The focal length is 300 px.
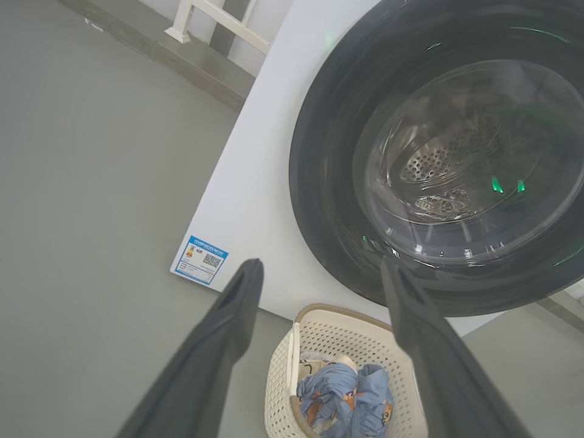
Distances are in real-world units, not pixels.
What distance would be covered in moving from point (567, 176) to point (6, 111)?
0.997m

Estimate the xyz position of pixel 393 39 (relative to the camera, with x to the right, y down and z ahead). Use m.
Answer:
(0.099, -0.177, 0.276)

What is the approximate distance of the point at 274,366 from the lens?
1.598 feet

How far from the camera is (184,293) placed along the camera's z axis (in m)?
0.574

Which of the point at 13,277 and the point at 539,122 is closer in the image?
the point at 539,122

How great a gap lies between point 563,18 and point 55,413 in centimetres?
70.6

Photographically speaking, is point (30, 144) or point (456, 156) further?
point (30, 144)

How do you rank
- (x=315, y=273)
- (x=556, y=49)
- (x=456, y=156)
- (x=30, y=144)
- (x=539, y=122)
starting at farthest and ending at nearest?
(x=30, y=144) → (x=315, y=273) → (x=456, y=156) → (x=539, y=122) → (x=556, y=49)

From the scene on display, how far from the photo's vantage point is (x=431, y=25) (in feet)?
0.876

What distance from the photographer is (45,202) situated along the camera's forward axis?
55.7 cm

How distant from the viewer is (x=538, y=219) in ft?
1.291

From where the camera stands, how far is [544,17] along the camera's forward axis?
9.52 inches

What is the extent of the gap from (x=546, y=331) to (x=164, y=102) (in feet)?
5.856

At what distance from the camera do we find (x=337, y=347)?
2.006 feet

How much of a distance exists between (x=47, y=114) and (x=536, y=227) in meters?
0.962

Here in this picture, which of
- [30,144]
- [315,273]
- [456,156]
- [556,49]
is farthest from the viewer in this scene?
[30,144]

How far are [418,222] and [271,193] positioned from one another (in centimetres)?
24.2

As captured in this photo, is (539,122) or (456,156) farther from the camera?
(456,156)

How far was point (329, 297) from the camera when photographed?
21.81 inches

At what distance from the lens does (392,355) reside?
1.924 feet

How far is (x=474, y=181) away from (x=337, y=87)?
0.265m

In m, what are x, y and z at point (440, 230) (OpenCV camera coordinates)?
(0.244, 0.019, 0.466)

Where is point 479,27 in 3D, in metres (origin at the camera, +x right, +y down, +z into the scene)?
(0.184, -0.190, 0.264)
